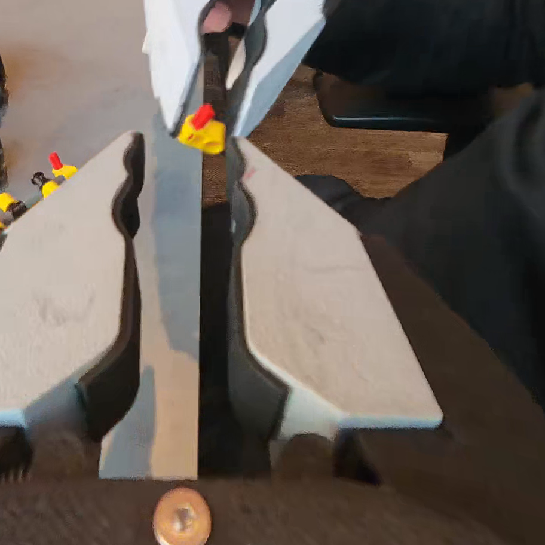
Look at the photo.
(1) What distance is point (132, 340) from the camera at? I need it in centimeters. Reply in plain English.
Solution: Maybe 7.6 centimetres.
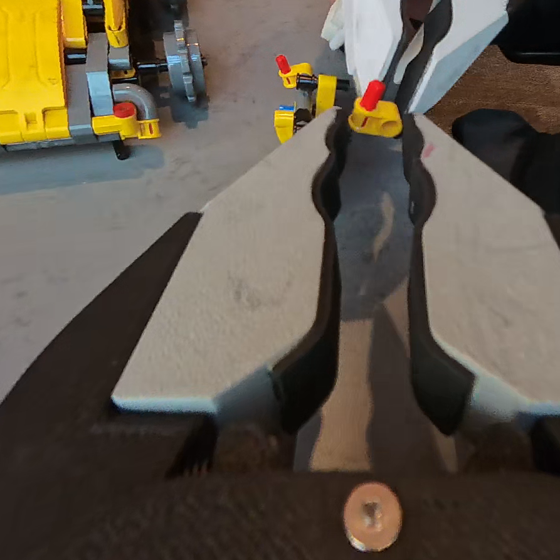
(2) What distance is point (247, 336) from the camera at? I need it in centimeters. Reply in plain English.
Solution: Maybe 7.8 centimetres.
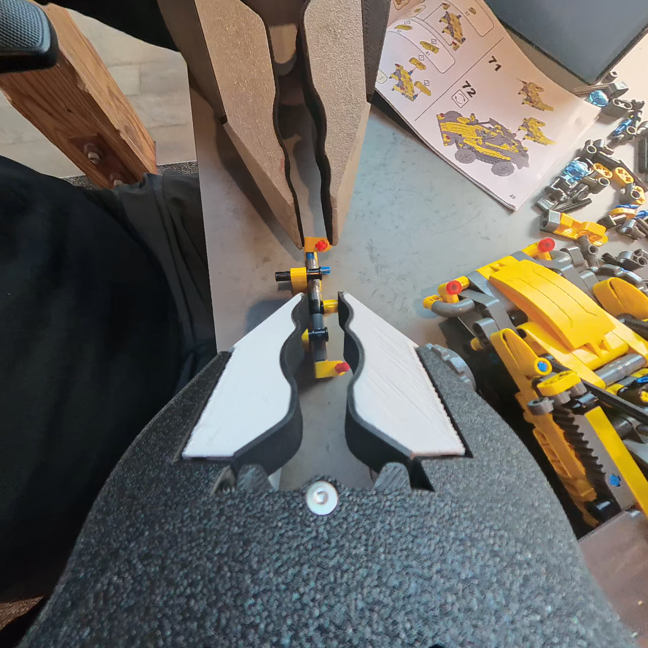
(3) What distance is point (247, 261) from the camera at? I need it in centimeters. Reply in plain English.
Solution: Maybe 18.0 centimetres.
